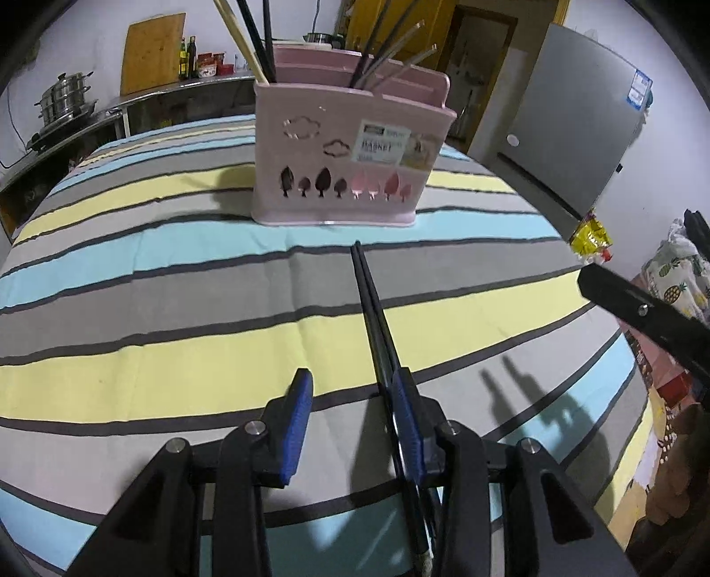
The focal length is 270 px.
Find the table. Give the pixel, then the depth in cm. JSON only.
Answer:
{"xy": [178, 275], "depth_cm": 15.3}

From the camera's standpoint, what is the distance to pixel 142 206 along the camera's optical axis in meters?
0.186

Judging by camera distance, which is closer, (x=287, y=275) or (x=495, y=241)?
(x=287, y=275)

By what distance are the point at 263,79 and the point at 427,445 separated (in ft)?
0.667

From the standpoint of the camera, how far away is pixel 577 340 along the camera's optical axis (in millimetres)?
192

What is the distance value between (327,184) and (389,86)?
10.0 cm

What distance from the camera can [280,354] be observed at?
138 millimetres

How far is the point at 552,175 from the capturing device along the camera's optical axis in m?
0.794

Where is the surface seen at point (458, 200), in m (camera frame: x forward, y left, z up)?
(0.286, -0.125, 0.122)

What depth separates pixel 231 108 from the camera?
1.113 m

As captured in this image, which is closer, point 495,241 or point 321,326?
point 321,326

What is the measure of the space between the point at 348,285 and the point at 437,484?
0.132 metres

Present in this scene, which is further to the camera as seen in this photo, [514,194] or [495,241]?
[514,194]

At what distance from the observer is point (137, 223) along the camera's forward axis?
173 mm

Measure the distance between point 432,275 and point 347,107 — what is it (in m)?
0.135

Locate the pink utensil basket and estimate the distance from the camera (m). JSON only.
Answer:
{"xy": [351, 151], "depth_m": 0.170}

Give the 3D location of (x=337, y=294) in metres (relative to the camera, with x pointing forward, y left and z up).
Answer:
(0.170, 0.009, 0.007)

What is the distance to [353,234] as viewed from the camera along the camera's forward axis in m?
0.209

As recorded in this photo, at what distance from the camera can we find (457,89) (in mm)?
2646
